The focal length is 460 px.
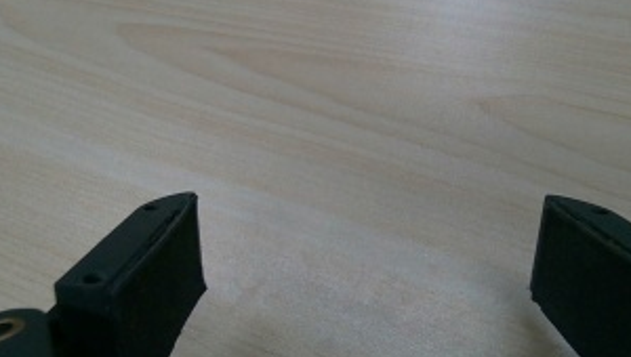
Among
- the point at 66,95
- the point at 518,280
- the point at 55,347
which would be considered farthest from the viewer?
the point at 66,95

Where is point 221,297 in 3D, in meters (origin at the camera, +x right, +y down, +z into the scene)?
(-0.024, 0.031, 0.120)

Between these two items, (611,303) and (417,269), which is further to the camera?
(417,269)

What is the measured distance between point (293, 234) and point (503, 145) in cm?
6.7

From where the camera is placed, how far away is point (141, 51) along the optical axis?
0.18 m

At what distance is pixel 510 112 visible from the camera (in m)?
0.14

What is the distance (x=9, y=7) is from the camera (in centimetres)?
20.7

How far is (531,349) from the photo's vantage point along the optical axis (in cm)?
10.4

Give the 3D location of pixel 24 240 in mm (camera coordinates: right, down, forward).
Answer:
(-86, 18, 136)

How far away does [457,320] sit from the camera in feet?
0.36

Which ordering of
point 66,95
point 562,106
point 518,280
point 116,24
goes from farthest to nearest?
point 116,24
point 66,95
point 562,106
point 518,280

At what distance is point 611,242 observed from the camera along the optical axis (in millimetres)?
72

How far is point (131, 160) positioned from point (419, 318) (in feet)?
0.33

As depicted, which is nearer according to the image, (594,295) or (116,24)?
(594,295)

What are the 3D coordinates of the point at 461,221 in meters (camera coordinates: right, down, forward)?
(0.040, 0.012, 0.123)

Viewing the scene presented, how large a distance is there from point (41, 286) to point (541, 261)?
0.13 metres

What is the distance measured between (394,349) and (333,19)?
12.3 centimetres

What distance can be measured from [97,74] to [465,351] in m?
0.16

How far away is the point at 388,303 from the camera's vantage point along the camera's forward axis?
11.4cm

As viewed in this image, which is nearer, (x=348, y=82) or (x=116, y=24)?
(x=348, y=82)

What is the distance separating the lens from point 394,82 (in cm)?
15.4

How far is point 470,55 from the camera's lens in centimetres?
15.7

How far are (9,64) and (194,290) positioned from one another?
148 mm
